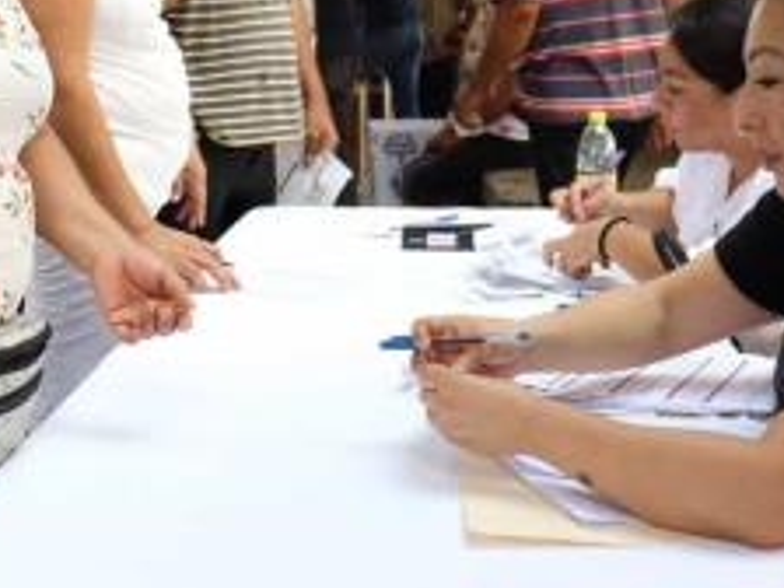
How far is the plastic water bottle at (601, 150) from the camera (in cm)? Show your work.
Endpoints: (604, 111), (592, 184)
True span ≈ 17.7 cm
Apparent span = √((604 − 592)² + (184 − 111)²) = 74 px
Focal length ≈ 1680 px
Depth = focal length × true span / apparent span = 1680 × 17.7 / 74 = 401.8 cm
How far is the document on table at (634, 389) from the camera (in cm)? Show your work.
Endpoints: (518, 379), (773, 379)
True span ≈ 29.2 cm
Apparent span = 773 − 518 = 255 px
Depth = focal length × true span / apparent span = 1680 × 29.2 / 255 = 192.4 cm
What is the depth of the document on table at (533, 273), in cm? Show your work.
Endpoints: (474, 271), (624, 278)
True span ≈ 22.6 cm
Apparent span = √((624 − 474)² + (278 − 271)²) = 150 px
Depth = focal length × true span / apparent span = 1680 × 22.6 / 150 = 253.1 cm
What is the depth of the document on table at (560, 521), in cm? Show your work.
Endpoints: (464, 533), (742, 424)
True span ≈ 26.3 cm
Apparent span = √((742 − 464)² + (533 − 424)²) = 299 px
Depth = focal length × true span / apparent span = 1680 × 26.3 / 299 = 147.8 cm
